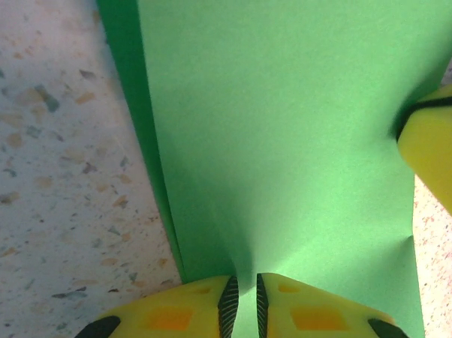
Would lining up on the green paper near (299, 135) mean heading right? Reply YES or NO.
YES
